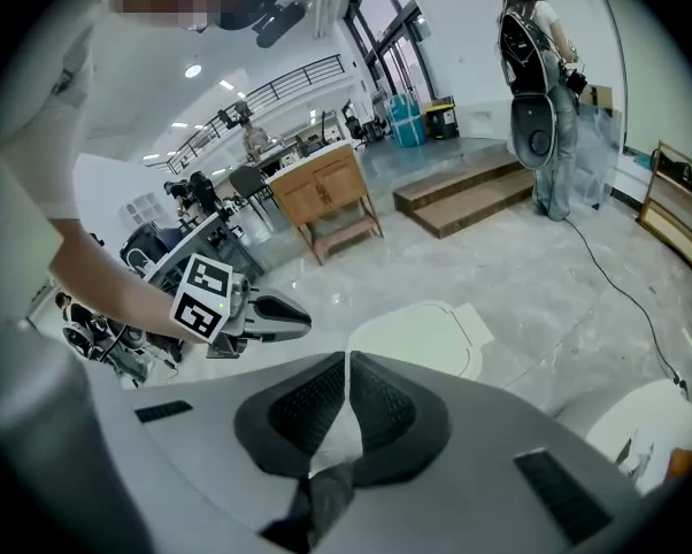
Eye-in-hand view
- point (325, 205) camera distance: 3.7 feet
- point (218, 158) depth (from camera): 15.7 feet
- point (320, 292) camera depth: 4.0 feet
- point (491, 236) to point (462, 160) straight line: 3.3 feet
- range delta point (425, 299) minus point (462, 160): -1.5 feet
